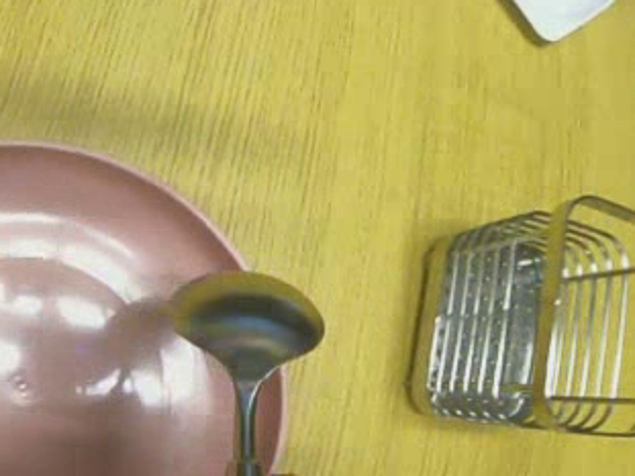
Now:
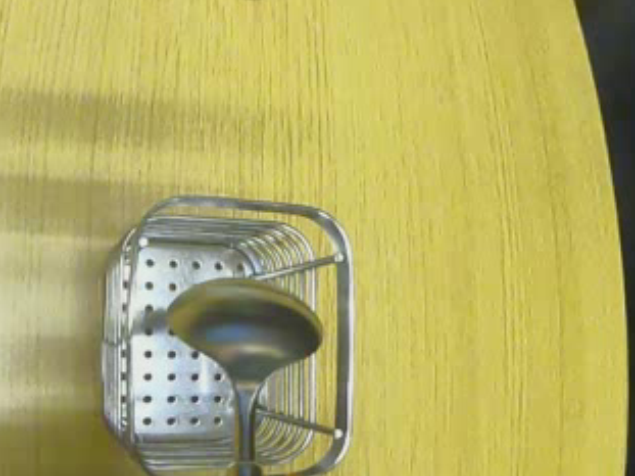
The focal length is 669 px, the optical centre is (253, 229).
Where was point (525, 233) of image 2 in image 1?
out of view
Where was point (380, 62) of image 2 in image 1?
[623, 121]
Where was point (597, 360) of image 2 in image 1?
out of view
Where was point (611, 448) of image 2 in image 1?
out of view
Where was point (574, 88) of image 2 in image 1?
out of view
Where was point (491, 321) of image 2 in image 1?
out of view
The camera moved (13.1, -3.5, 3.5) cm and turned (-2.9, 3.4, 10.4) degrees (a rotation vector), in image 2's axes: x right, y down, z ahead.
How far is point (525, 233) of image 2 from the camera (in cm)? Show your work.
Same point in image 1: out of view, so can't triangulate
Depth ≈ 37.9 cm
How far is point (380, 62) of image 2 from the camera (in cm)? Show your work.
Same point in image 1: (623, 121)
Lens distortion: too large to triangulate
Depth ≈ 37.1 cm
